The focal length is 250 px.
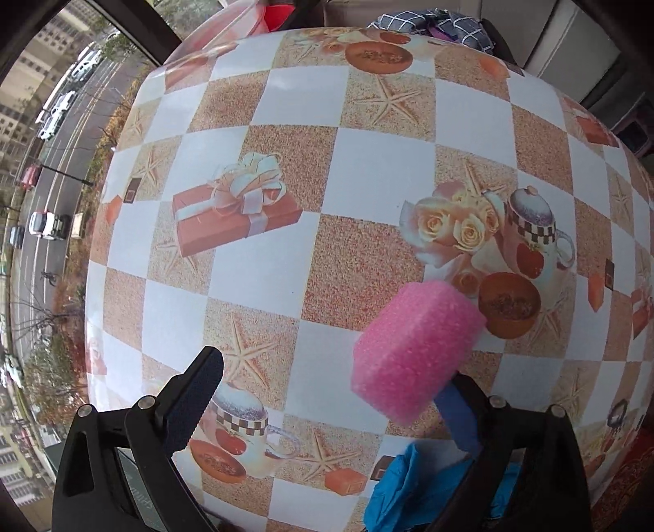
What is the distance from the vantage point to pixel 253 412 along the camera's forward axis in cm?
14.8

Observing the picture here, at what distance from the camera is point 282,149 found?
0.495ft

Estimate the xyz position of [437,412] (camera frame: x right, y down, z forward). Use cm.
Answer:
(7.2, 8.3, 12.9)

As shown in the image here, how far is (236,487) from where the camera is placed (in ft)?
0.485

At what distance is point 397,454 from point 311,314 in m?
0.111

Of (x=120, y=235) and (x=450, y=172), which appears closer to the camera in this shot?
(x=450, y=172)

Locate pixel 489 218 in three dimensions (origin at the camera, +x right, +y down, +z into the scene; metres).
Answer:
(0.106, -0.038, 0.128)

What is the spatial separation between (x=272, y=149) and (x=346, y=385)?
15.9cm

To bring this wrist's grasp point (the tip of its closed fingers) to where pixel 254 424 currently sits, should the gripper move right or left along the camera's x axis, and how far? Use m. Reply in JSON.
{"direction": "left", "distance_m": 0.045}

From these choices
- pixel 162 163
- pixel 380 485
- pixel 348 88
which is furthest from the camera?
pixel 162 163

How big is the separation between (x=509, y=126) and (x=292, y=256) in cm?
19.0

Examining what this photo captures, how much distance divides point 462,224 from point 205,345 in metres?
0.183

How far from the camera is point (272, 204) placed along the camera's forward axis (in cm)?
15.1

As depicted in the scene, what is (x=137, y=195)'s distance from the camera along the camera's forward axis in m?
0.173

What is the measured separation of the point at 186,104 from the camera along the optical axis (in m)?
0.169

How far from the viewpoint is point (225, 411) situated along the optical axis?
152mm

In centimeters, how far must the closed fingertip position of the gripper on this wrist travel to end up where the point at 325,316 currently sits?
1.9

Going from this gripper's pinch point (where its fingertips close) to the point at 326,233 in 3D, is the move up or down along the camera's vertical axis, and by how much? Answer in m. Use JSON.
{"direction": "up", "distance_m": 0.062}

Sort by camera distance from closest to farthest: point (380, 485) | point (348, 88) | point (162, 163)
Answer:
1. point (380, 485)
2. point (348, 88)
3. point (162, 163)

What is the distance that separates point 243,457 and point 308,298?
133 mm

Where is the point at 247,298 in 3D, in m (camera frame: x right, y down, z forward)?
(-0.046, 0.012, 0.152)

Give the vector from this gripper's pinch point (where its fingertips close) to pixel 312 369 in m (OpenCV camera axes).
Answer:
(-0.005, 0.019, 0.013)

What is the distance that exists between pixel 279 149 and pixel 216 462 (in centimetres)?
24.3

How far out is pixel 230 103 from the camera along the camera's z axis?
16.0 centimetres

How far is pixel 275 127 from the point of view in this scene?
152mm
